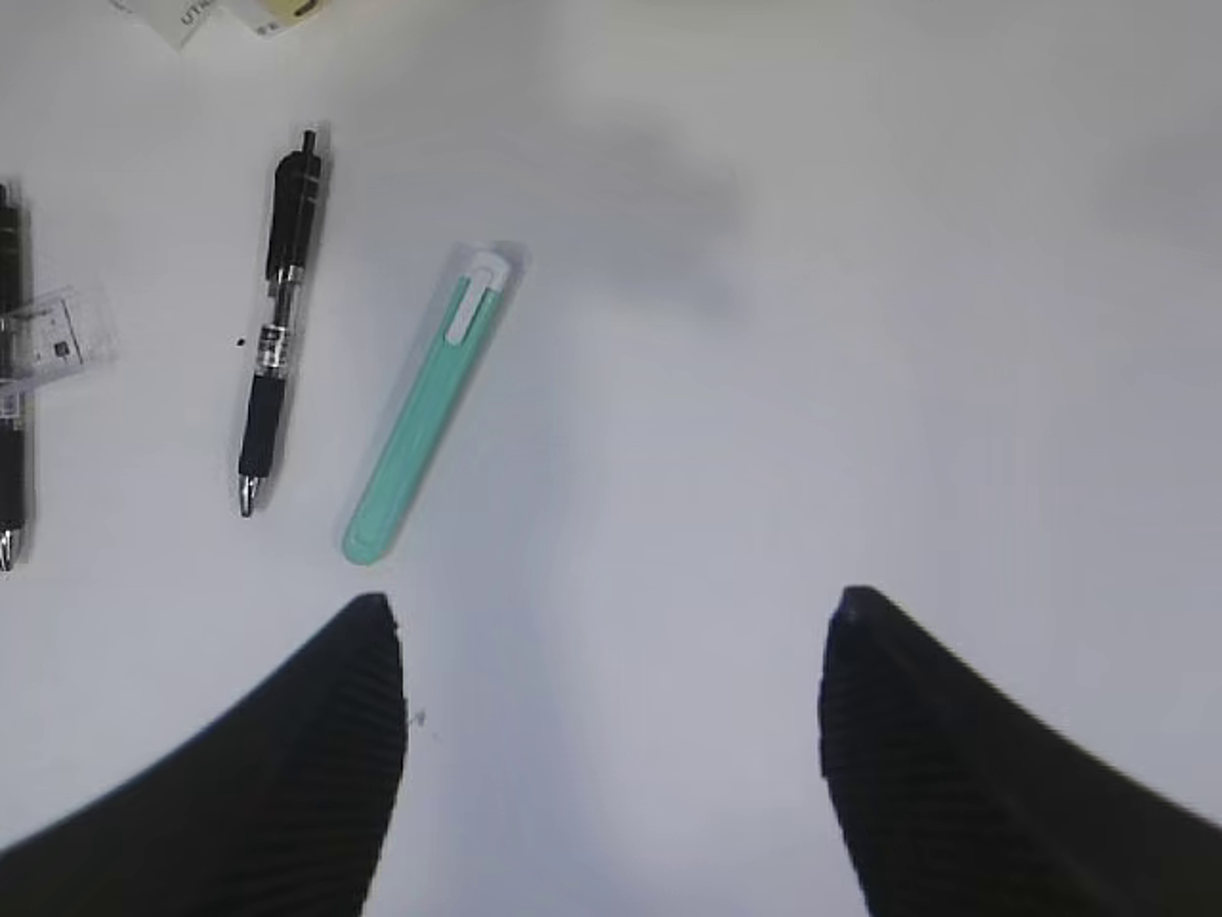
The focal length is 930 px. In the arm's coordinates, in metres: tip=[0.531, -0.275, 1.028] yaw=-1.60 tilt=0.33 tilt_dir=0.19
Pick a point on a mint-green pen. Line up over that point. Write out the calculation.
Mint-green pen: pixel (392, 488)
Where the gripper would land: (638, 424)
Gap right in the picture ≈ -0.092 m
Gap up in the picture ≈ -0.023 m
Picture right, in the arm's axes = (cos(yaw), sin(yaw)) = (cos(-1.60), sin(-1.60)) = (-0.029, -1.000)
Picture up, in the arm's axes = (-sin(yaw), cos(yaw)) = (1.000, -0.029)
Move = gap right × picture right + gap up × picture up = -0.092 × (-0.029, -1.000) + (-0.023) × (1.000, -0.029) = (-0.020, 0.093) m
Target = tip + move = (0.531, -0.275) + (-0.020, 0.093) = (0.511, -0.182) m
Distance to move = √((-0.020)² + 0.093²) = 0.095 m
Lined up before the move (within 0.02 m)? 0.095 ≥ 0.02, so no
